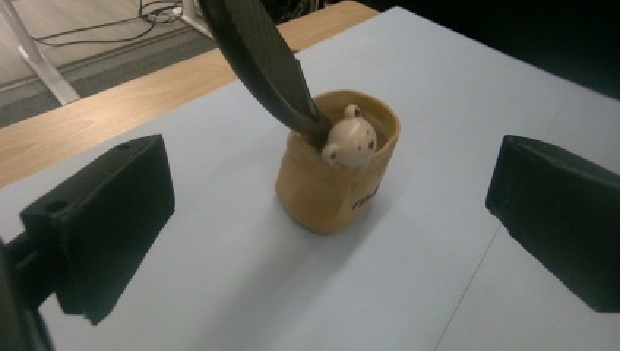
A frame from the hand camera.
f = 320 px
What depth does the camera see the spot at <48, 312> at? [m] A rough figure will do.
0.19

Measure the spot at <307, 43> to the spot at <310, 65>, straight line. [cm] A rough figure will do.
10

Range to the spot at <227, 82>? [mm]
387

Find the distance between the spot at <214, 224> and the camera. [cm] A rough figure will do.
24

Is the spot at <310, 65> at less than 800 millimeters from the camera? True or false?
True

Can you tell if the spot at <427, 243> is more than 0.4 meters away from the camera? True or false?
False

